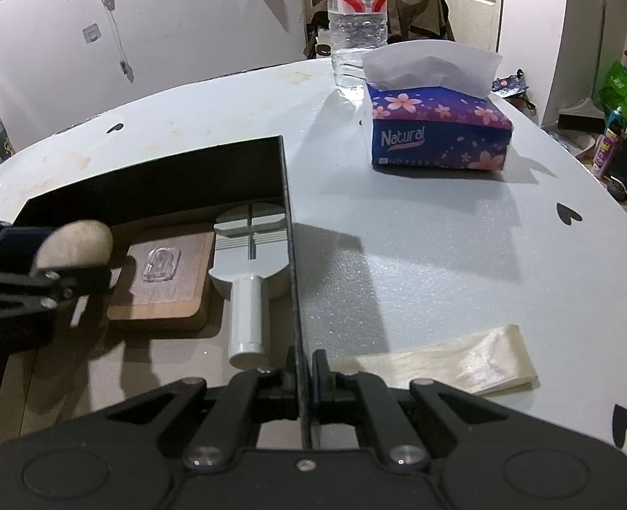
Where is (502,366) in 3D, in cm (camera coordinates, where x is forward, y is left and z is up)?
(14.5, -9.3, -5.4)

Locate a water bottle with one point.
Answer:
(358, 21)

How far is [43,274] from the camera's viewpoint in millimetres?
123

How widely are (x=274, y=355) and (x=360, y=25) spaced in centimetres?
33.2

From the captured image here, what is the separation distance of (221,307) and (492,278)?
0.536 feet

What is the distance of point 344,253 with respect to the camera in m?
0.213

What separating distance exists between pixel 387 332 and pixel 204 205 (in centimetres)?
13.7

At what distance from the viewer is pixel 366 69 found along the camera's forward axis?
0.789 ft

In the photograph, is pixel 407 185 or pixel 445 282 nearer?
pixel 445 282

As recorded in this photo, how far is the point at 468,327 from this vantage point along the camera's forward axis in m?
0.171

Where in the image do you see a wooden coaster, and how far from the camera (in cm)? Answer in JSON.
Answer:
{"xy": [164, 279], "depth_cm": 18.9}

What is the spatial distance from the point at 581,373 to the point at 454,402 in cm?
13.7

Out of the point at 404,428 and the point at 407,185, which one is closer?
the point at 404,428

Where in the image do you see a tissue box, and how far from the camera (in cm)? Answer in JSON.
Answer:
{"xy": [436, 136], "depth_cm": 23.9}

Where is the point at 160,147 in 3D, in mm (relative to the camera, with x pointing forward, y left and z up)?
(337, 166, 119)

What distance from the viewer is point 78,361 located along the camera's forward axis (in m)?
0.170

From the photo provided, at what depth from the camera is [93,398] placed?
0.154m

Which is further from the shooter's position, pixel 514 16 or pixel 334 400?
pixel 514 16

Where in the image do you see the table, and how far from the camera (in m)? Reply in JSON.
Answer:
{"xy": [418, 251], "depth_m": 0.209}

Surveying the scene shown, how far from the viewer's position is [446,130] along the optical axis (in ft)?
0.770

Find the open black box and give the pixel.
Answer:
[282,193]

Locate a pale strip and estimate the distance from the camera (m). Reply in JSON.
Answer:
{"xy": [441, 362], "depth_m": 0.156}

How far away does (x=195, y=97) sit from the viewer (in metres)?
0.427
